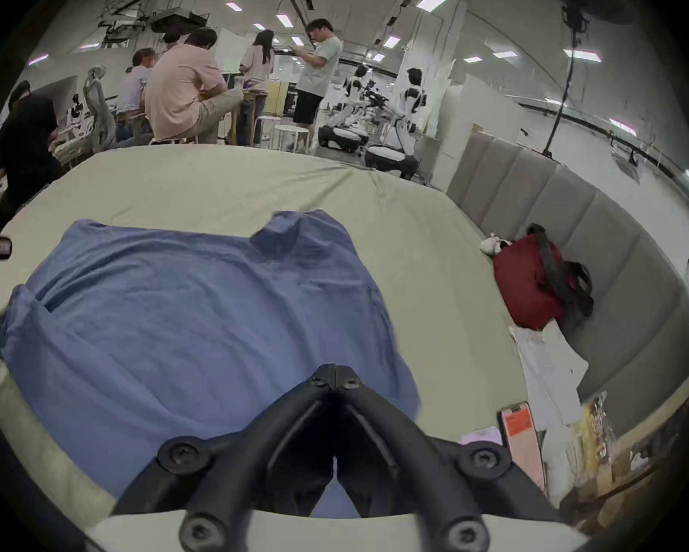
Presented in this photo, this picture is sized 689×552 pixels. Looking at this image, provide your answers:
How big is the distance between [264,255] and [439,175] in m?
3.02

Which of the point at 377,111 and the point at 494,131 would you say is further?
the point at 377,111

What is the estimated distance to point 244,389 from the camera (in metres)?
0.18

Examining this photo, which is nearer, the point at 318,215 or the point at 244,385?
the point at 244,385

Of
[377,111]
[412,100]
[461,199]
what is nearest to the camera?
[461,199]

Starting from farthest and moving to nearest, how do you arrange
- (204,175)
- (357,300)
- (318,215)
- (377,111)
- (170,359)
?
(377,111), (204,175), (318,215), (357,300), (170,359)

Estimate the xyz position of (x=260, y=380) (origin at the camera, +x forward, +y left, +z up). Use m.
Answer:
(0.188, 0.082, -0.103)

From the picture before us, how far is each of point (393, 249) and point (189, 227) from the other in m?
0.39

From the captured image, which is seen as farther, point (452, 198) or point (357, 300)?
point (452, 198)

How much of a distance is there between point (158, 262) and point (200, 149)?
0.68 m

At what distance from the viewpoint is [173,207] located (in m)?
0.34

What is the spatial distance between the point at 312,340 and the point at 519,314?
0.41 meters

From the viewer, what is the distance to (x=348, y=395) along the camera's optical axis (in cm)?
8.0

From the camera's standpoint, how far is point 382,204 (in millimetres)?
576

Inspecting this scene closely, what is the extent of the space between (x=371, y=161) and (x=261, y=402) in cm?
287.5

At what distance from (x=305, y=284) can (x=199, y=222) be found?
241mm

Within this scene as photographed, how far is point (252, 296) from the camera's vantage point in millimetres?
254

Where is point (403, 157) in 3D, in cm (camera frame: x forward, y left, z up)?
(240.8, -75.1, 148.0)

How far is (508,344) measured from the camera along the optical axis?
307mm

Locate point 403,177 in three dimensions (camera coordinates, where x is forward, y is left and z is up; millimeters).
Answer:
(2553, -764, 1269)

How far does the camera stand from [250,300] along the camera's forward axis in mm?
250

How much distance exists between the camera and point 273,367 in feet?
0.66

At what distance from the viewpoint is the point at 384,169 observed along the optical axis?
8.259ft
